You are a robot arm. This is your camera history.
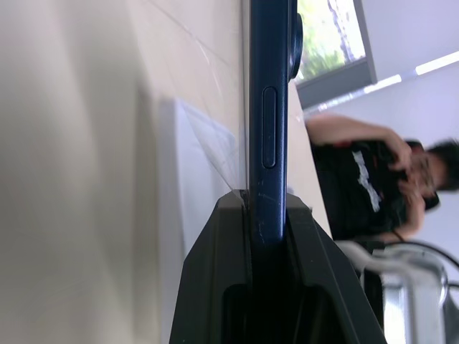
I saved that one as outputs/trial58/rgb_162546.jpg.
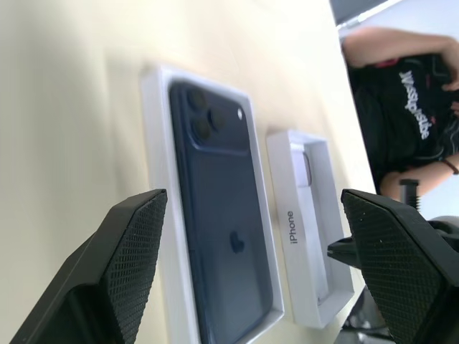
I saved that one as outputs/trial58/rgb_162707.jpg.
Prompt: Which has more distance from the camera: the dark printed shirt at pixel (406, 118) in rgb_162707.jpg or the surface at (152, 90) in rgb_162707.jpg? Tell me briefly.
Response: The dark printed shirt at pixel (406, 118) in rgb_162707.jpg, by depth.

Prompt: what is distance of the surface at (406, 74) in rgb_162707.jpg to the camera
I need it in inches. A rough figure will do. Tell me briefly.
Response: 34in.

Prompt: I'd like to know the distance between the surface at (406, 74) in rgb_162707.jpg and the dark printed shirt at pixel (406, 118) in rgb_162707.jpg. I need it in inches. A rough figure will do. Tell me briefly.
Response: Around 5in, point to point.

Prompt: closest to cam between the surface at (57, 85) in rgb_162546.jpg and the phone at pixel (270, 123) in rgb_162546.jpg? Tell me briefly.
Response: The closer one is the phone at pixel (270, 123) in rgb_162546.jpg.

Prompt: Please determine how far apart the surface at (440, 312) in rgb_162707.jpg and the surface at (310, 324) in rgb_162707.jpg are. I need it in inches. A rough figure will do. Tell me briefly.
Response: Estimated: 9in.

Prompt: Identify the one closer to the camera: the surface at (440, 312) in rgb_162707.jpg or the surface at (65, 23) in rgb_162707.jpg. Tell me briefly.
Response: The surface at (440, 312) in rgb_162707.jpg sits closer.

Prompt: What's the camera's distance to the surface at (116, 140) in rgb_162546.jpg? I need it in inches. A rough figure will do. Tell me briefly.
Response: 7in from the camera.

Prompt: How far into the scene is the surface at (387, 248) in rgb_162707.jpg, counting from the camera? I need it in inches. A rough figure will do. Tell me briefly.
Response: Its depth is about 3in.

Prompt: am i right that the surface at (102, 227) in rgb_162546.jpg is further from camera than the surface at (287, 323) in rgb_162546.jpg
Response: Yes

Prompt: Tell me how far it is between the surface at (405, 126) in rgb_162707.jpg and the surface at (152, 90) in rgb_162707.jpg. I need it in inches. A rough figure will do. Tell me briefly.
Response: It comes to 36in.

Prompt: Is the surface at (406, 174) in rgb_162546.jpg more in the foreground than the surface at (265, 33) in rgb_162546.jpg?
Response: No

